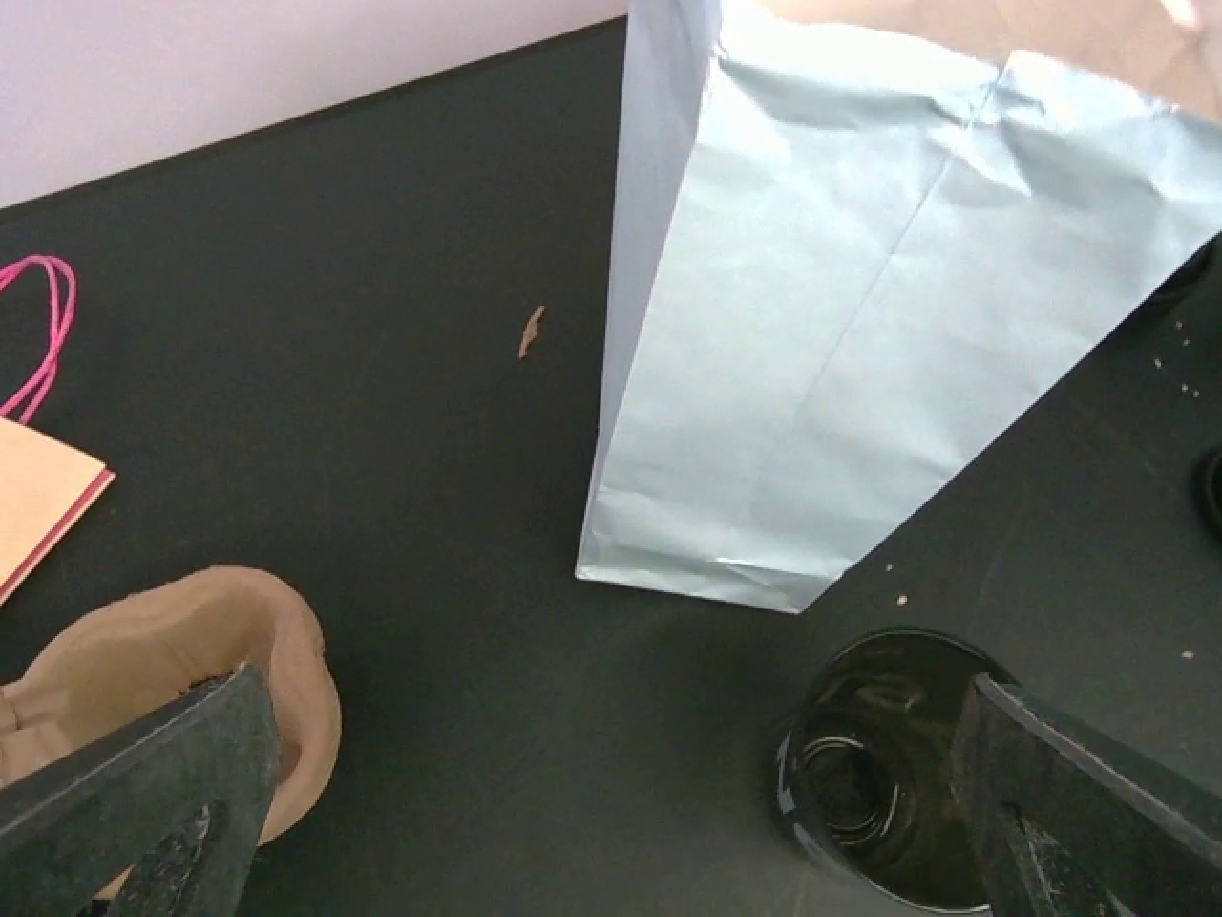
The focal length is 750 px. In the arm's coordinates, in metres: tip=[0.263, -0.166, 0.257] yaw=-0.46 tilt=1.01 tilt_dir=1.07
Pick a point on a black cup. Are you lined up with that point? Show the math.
Black cup: at (898, 767)
Where the gripper would land if lowered straight down: (578, 866)
Error right in the picture ~ 0.135 m
Error up in the picture ~ 0.039 m
Picture right, in the arm's axes = (cos(yaw), sin(yaw)) = (cos(-0.46), sin(-0.46)) = (0.896, -0.444)
Picture up, in the arm's axes = (-sin(yaw), cos(yaw)) = (0.444, 0.896)
Move = error right * picture right + error up * picture up = 0.135 * (0.896, -0.444) + 0.039 * (0.444, 0.896) = (0.138, -0.025) m
New position = tip + move = (0.263, -0.166) + (0.138, -0.025) = (0.401, -0.191) m
Distance to move = sqrt(0.138**2 + (-0.025)**2) = 0.140 m
Lined up (within 0.02 m)? 0.140 >= 0.02, so no
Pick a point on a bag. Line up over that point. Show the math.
Bag: at (860, 325)
Where the gripper would land if lowered straight down: (578, 866)
Error right in the picture ~ 0.067 m
Error up in the picture ~ 0.116 m
Picture right, in the arm's axes = (cos(yaw), sin(yaw)) = (cos(-0.46), sin(-0.46)) = (0.896, -0.444)
Picture up, in the arm's axes = (-sin(yaw), cos(yaw)) = (0.444, 0.896)
Move = error right * picture right + error up * picture up = 0.067 * (0.896, -0.444) + 0.116 * (0.444, 0.896) = (0.112, 0.074) m
New position = tip + move = (0.263, -0.166) + (0.112, 0.074) = (0.375, -0.092) m
Distance to move = sqrt(0.112**2 + 0.074**2) = 0.134 m
Already lined up (within 0.02 m)? 0.134 >= 0.02, so no
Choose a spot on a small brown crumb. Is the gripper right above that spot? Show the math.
Small brown crumb: at (531, 331)
Where the gripper would land if lowered straight down: (578, 866)
Error right in the picture ~ -0.038 m
Error up in the picture ~ 0.276 m
Picture right, in the arm's axes = (cos(yaw), sin(yaw)) = (cos(-0.46), sin(-0.46)) = (0.896, -0.444)
Picture up, in the arm's axes = (-sin(yaw), cos(yaw)) = (0.444, 0.896)
Move = error right * picture right + error up * picture up = -0.038 * (0.896, -0.444) + 0.276 * (0.444, 0.896) = (0.088, 0.264) m
New position = tip + move = (0.263, -0.166) + (0.088, 0.264) = (0.351, 0.098) m
Distance to move = sqrt(0.088**2 + 0.264**2) = 0.278 m
Lined up (within 0.02 m)? 0.278 >= 0.02, so no
